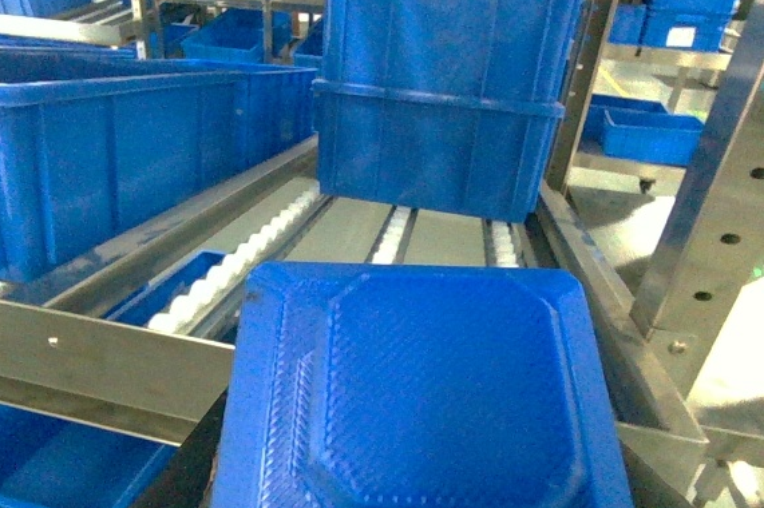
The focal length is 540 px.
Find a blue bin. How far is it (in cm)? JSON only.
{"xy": [406, 449], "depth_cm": 6.1}
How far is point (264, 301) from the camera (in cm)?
6.7
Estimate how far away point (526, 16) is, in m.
0.695
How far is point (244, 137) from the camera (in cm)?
88.2
